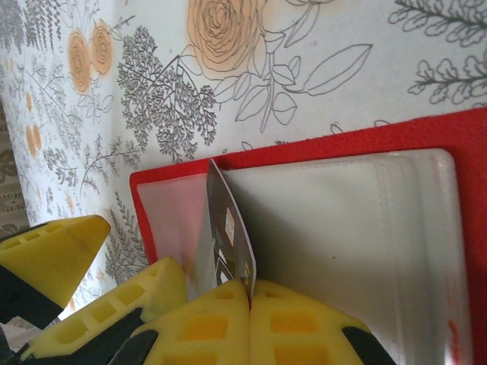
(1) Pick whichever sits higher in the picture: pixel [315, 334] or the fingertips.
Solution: The fingertips.
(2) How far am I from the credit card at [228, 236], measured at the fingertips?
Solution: Roughly 2.3 cm.
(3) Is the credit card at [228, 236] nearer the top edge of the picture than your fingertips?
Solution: Yes.
